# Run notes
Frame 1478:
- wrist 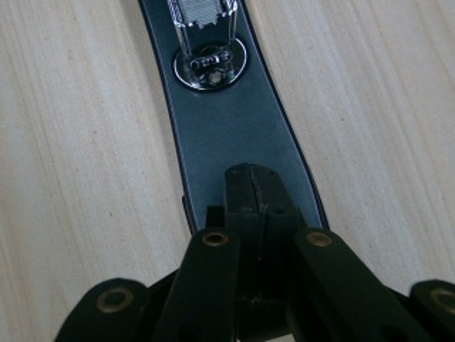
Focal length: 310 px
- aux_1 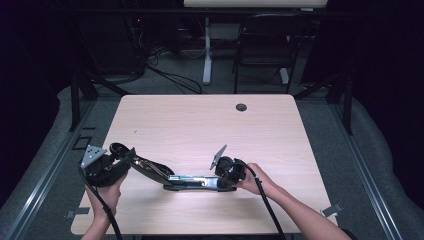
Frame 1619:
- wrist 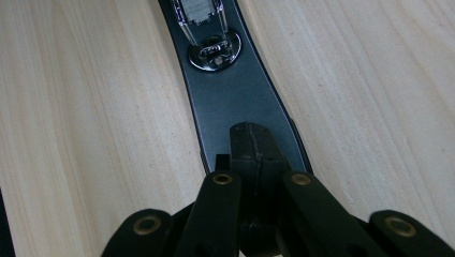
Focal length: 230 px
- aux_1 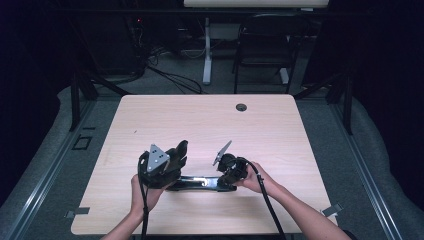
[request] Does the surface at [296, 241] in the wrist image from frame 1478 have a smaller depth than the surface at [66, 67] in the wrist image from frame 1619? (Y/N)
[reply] Y
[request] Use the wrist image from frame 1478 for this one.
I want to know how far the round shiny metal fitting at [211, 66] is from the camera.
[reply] ~115 mm
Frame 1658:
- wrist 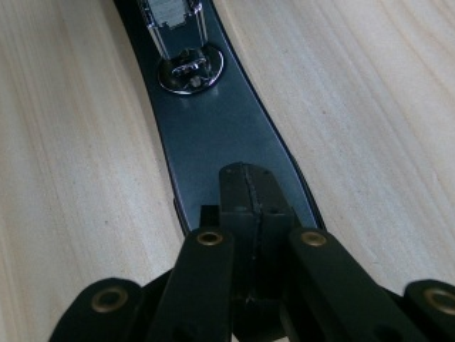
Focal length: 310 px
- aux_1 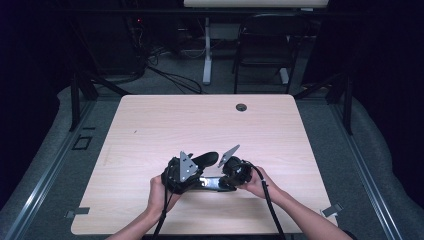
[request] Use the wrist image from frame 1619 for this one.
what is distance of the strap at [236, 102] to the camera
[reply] ~116 mm
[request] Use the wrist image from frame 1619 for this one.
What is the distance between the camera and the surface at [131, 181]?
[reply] ~134 mm
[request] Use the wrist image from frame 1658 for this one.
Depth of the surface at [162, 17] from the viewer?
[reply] ~98 mm
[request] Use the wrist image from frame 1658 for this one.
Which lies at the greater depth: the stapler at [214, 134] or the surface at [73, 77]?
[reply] the surface at [73, 77]
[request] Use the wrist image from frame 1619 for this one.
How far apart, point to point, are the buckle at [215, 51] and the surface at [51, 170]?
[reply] ~123 mm
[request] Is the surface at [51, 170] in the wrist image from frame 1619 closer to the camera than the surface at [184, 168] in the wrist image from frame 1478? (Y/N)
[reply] N
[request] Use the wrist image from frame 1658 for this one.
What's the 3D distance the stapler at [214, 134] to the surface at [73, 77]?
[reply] ~81 mm
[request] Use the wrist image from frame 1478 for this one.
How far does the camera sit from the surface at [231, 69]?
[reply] ~116 mm
